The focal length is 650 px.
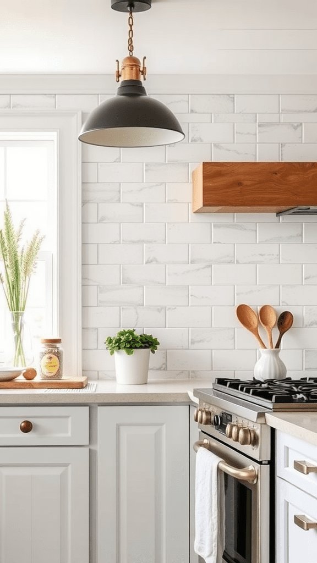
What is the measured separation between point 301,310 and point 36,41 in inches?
71.7

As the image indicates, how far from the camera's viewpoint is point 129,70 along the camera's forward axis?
222cm

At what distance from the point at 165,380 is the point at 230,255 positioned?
0.72 metres

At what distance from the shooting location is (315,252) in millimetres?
3369

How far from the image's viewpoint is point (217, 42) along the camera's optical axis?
2.88 m

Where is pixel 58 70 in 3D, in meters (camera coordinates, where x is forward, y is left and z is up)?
(3.26, 0.50, 1.06)

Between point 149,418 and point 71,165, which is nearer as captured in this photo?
point 149,418

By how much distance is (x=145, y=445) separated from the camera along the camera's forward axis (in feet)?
9.04

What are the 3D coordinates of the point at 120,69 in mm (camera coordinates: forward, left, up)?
(3229, 190, 1055)

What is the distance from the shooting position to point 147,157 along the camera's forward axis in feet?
10.9

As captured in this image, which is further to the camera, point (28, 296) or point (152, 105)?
point (28, 296)

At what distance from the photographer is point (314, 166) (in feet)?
10.0

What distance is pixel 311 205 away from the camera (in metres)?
3.07

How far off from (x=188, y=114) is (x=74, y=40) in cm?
75

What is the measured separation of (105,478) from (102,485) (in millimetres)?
30

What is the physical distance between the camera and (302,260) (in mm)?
3363

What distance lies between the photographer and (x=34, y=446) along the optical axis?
2.74 m

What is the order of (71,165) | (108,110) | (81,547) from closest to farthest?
1. (108,110)
2. (81,547)
3. (71,165)

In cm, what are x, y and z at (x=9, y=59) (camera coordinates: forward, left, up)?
(309, 71, 106)

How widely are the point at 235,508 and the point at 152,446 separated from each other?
0.62 m

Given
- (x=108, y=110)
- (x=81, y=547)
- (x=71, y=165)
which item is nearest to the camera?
(x=108, y=110)

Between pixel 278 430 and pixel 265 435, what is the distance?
6cm
